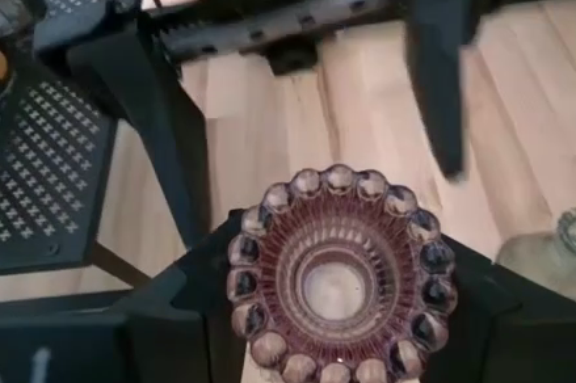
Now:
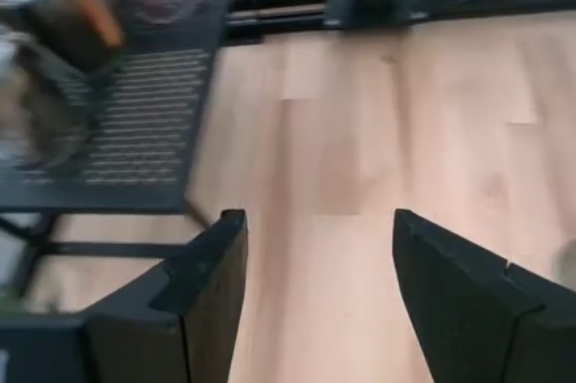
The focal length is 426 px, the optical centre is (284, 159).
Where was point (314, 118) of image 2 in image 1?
[241, 136]
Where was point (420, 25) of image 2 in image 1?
[342, 31]
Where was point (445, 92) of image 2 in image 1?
[372, 98]
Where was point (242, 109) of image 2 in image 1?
hidden
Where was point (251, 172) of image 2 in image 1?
hidden
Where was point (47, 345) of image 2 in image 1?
on the gripper
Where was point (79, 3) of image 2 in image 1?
out of view
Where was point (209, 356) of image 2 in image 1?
on the gripper
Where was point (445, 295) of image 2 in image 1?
on the gripper
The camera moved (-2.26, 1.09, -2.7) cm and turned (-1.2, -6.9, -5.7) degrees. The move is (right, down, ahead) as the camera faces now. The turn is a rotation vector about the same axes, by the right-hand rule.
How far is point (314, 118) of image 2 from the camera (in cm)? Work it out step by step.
In image 1: (241, 136)
Lens distortion: small
With the camera's turn undone = (241, 136) rotated by (1.2, 6.9, 5.7) degrees = (295, 126)
Disparity in x = 295 - 314 = -19 px
Pixels from centre = 295 - 284 = 11 px
Depth = (focal length · move right - pixels from centre · move ahead) / disparity = (426 · (-2.26) - 11 · (-2.7)) / (-19) = (-962.76 - (-29.7)) / (-19) = -933.06 / (-19) = 49.1 cm
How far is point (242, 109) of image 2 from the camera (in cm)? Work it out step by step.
In image 1: hidden, so can't triangulate
Depth by eye ≈ 53.0 cm
